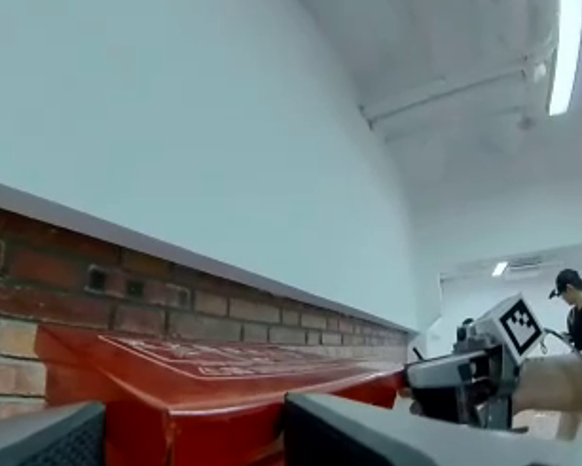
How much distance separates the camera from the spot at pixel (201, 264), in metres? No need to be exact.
0.48 m.
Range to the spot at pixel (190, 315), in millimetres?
550 mm.
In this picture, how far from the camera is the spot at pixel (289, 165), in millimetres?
809 mm.
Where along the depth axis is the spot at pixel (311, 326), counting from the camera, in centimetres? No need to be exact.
103 cm.
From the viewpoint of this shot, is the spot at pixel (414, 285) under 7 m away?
Yep.
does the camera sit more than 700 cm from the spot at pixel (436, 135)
Nope.
